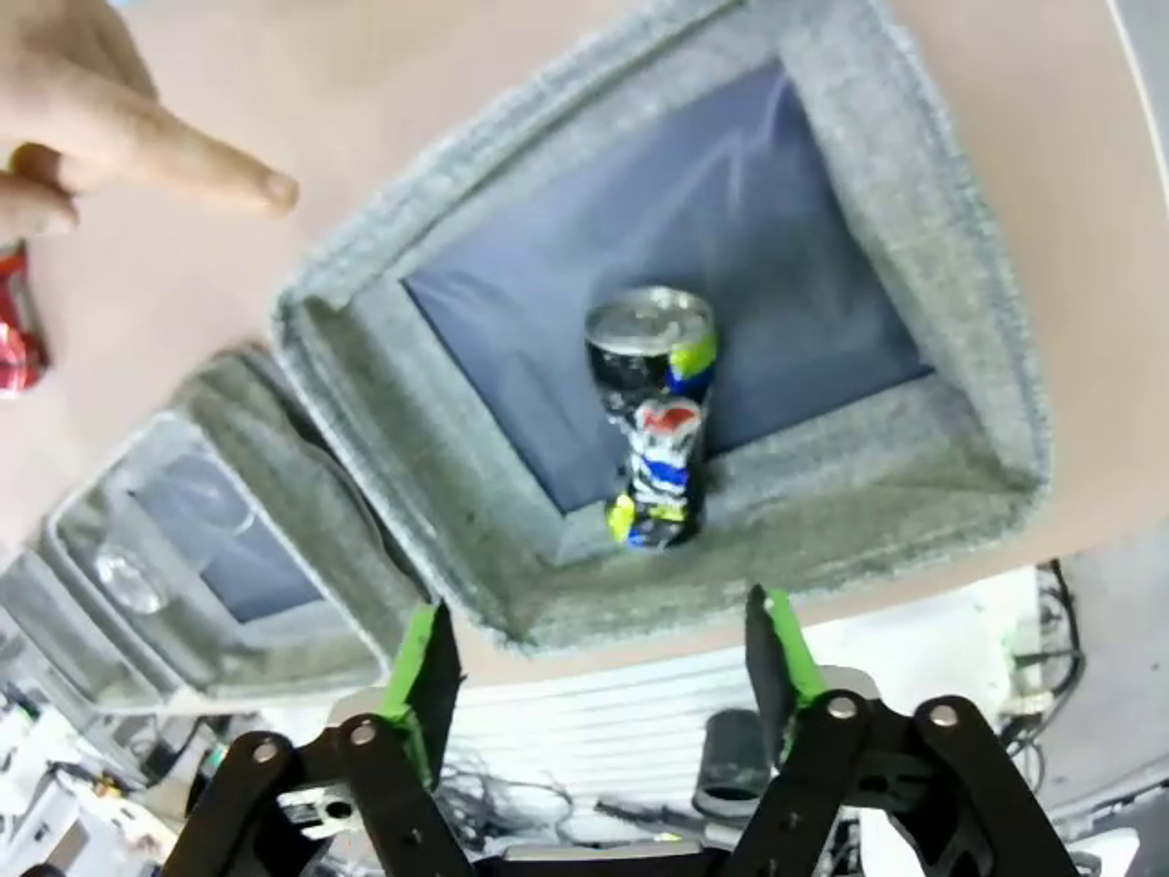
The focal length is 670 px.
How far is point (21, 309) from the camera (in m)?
0.41
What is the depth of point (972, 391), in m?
0.21
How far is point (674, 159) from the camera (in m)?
0.26
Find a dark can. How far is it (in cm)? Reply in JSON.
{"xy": [651, 338], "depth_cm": 25.8}
